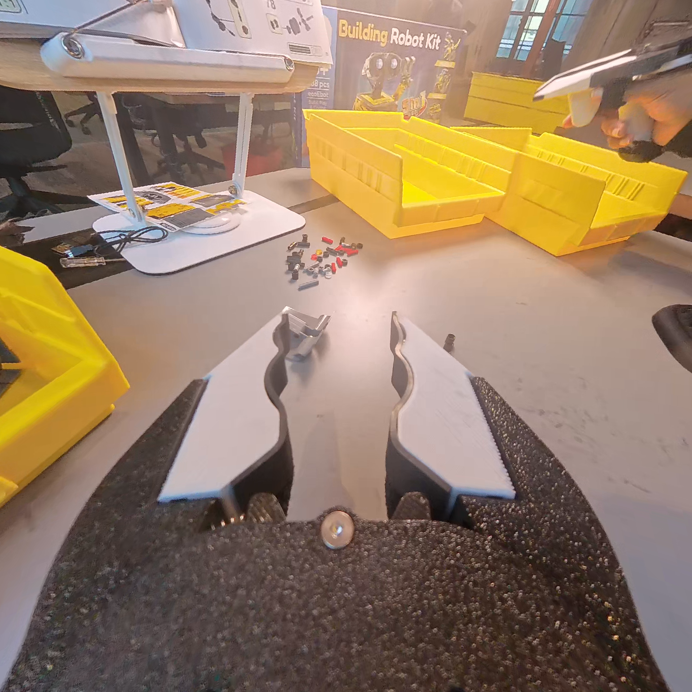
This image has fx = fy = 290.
Give me the depth of the spot at pixel 529,70. [centimetres] -> 268cm
How far apart are the spot at pixel 225,431 and the spot at pixel 91,239 in real space, point to point, in centimetres? -> 38cm
From this vantage point, how far off is the spot at pixel 65,53, in centimetres? -> 19cm
Say whether the spot at pixel 225,431 is located less than 4cm from the camera that shot this. -> no
Nearer to camera: the spot at pixel 91,239, or the spot at pixel 76,445? -> the spot at pixel 76,445
